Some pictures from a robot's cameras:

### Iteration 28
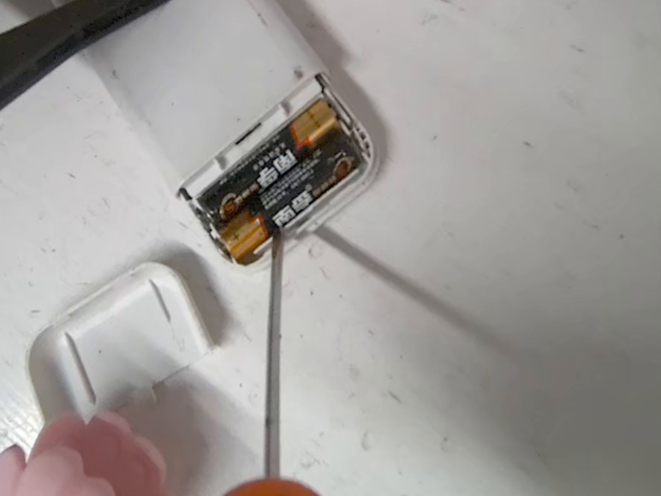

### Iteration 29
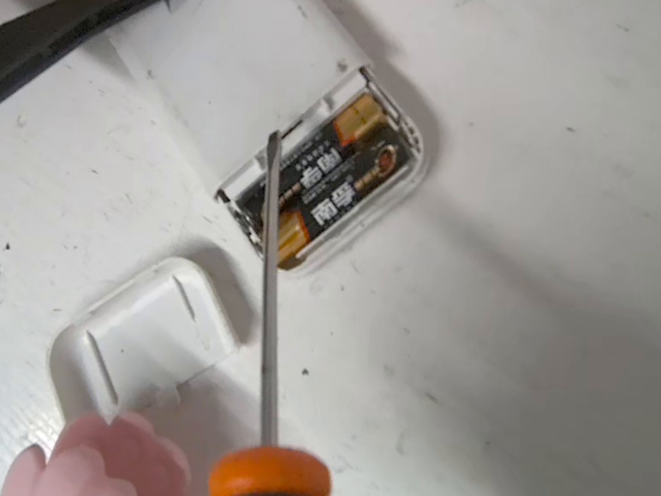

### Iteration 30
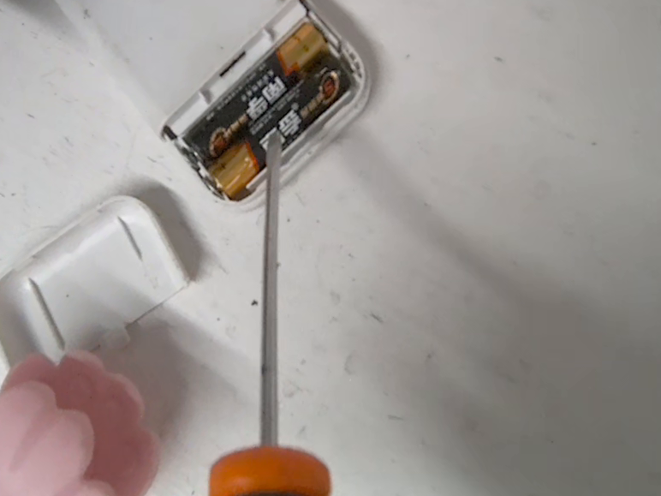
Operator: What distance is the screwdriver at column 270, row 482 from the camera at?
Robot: Roughly 3.2 in from the viewpoint.
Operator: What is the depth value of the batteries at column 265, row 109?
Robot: That's 5.8 in.
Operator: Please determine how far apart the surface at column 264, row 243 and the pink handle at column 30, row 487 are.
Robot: Around 2.9 in.
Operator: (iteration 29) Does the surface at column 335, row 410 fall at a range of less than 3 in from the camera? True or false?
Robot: False
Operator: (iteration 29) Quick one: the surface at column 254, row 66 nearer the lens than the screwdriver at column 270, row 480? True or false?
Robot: False
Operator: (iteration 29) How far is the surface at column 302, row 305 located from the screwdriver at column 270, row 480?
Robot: Straight line: 3.1 in.
